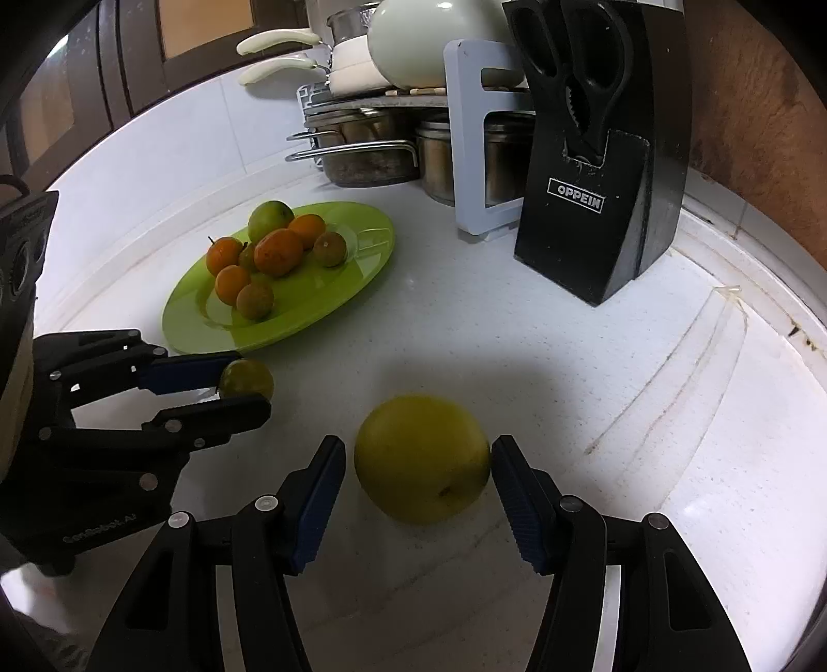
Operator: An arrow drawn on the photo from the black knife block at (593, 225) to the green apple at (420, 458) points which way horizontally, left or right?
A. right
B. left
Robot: B
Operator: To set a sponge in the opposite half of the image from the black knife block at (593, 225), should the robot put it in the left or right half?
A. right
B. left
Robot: B
